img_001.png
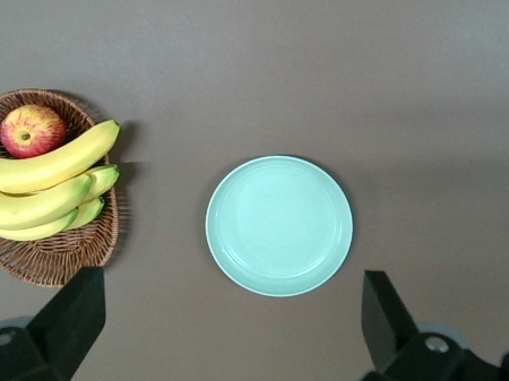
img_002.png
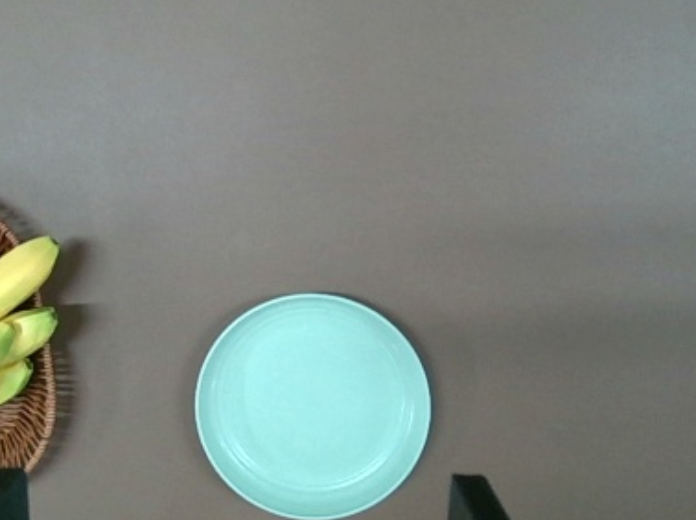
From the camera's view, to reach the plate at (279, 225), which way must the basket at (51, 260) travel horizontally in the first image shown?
Right
